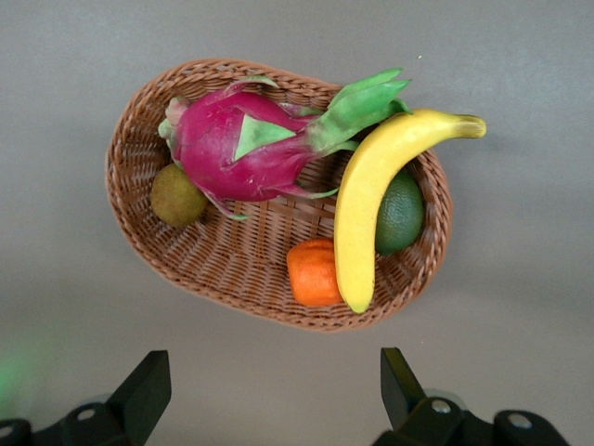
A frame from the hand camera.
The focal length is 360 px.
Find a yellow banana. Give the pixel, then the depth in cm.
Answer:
(366, 209), 29.5 cm
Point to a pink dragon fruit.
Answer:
(237, 150)
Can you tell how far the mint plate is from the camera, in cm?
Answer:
Can't see any mint plate
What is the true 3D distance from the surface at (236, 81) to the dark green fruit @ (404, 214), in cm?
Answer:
19.6
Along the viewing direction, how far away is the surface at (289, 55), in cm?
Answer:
36.9
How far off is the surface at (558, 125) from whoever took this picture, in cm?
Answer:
35.6
